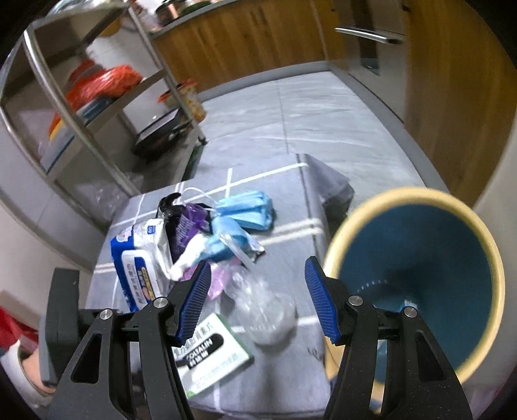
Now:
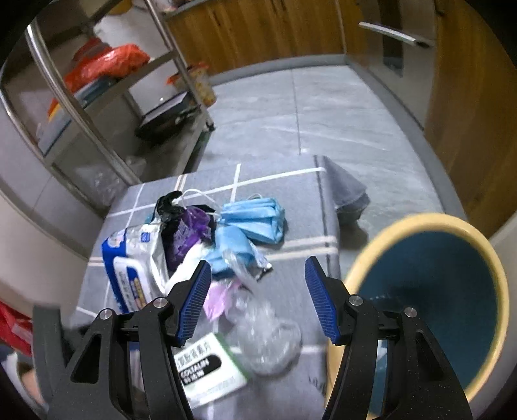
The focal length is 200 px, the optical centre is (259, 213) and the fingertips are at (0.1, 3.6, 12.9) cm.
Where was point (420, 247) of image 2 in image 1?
[403, 222]
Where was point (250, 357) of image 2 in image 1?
[249, 327]
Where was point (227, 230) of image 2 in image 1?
[223, 220]
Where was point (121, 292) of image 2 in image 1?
[129, 284]
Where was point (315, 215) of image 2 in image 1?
[300, 202]
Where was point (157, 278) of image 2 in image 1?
[162, 265]
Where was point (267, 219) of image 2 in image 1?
[257, 208]
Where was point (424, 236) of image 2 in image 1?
[406, 209]
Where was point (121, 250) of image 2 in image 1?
[129, 243]
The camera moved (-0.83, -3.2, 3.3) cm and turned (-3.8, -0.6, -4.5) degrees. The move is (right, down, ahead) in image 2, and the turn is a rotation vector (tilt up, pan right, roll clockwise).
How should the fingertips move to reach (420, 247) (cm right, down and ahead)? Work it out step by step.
In image 1: (403, 222)
Lens distortion: too large to triangulate
Depth ≈ 19.3 cm
Right of the camera ≈ 21.0 cm
Down from the camera ≈ 4.4 cm
Offset = (right, down, depth) − fingertips = (21.0, 4.4, 19.3) − (0.1, 3.6, 12.9) = (20.9, 0.8, 6.4) cm
Would the fingertips close on that exact spot? no
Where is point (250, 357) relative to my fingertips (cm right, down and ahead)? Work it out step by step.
In image 1: (249, 327)
Lens distortion: too large to triangulate
Depth ≈ 14.8 cm
Right of the camera ≈ -0.8 cm
Down from the camera ≈ 13.2 cm
Offset = (right, down, depth) − fingertips = (-0.8, 13.2, 14.8) − (0.1, 3.6, 12.9) = (-0.9, 9.6, 1.9) cm
Would the fingertips close on that exact spot? no
